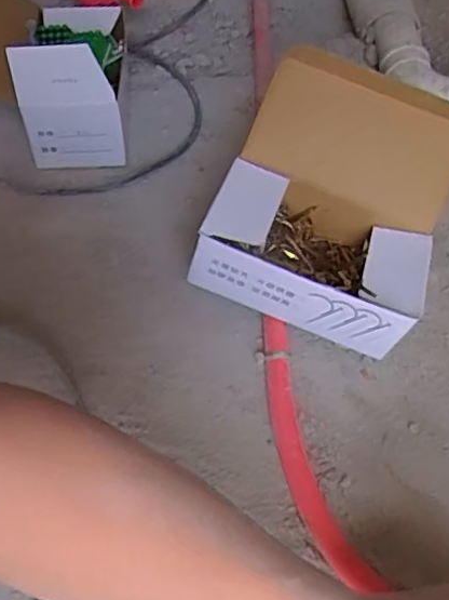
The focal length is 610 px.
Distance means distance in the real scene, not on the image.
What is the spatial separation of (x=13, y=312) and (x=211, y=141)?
288 mm

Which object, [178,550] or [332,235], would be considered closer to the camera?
[178,550]

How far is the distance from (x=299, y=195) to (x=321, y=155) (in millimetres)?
42

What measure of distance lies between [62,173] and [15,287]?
146 mm

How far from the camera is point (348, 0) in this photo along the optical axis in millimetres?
799

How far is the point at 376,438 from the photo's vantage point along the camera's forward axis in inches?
19.52

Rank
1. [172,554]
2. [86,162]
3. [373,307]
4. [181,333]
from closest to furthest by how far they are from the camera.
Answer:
[172,554], [373,307], [181,333], [86,162]

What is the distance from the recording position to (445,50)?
2.675 ft

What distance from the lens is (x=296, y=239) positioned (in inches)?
21.20

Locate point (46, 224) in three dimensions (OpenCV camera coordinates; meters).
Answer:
(-0.178, -0.076, 0.602)

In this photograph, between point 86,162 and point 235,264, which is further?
point 86,162

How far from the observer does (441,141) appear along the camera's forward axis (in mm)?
495

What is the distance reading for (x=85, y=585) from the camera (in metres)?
0.300

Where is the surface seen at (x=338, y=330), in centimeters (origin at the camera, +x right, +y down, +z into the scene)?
(9.5, 2.4, 51.7)

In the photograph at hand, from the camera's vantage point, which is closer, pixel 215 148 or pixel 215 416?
pixel 215 416

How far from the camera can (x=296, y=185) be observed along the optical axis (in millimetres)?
534

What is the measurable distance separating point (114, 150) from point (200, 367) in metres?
0.255

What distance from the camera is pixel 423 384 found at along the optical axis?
1.725 feet

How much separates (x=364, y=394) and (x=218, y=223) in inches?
7.35

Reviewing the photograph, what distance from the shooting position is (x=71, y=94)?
56.8 cm

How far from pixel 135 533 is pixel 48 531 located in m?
0.040

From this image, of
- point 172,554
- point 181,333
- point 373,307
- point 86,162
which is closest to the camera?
point 172,554

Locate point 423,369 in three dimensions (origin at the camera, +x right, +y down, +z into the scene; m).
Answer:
(0.169, 0.058, 0.533)
